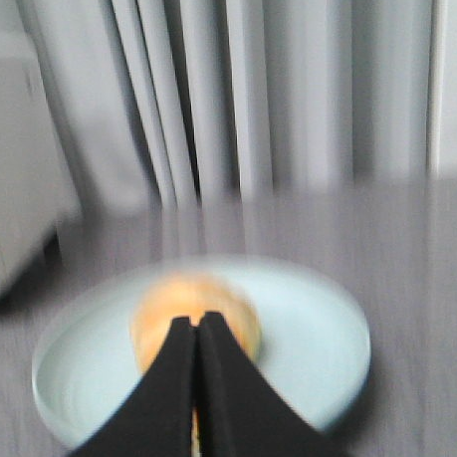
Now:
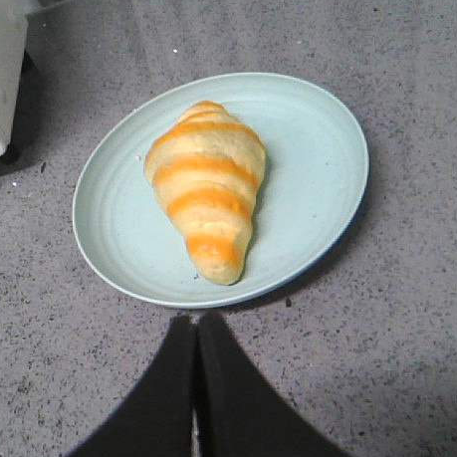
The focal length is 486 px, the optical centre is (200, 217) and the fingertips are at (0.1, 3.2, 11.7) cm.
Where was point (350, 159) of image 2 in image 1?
[351, 354]
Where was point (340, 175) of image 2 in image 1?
[338, 366]
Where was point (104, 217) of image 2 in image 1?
[70, 375]
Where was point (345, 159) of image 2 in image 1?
[346, 353]
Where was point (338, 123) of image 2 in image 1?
[340, 320]
